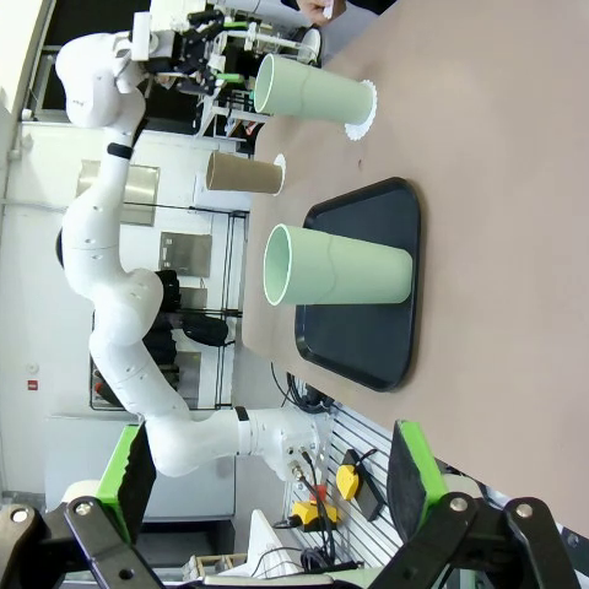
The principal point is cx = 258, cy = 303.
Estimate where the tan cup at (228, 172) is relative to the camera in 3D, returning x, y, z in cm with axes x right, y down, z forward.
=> (-6.4, -28.9, 90.2)
